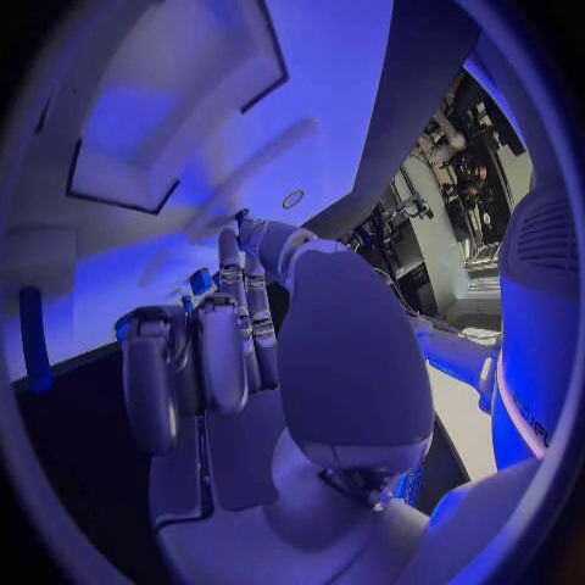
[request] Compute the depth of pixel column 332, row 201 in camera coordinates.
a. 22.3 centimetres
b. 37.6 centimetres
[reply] a
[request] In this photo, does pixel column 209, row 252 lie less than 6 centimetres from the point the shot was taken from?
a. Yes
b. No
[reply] b
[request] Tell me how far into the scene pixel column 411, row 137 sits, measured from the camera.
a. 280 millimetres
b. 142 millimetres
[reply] b
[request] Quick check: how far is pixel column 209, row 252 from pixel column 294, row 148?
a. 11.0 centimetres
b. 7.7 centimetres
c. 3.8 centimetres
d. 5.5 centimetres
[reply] a
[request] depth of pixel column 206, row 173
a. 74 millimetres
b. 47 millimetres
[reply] a
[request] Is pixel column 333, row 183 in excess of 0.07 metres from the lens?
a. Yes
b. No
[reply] a
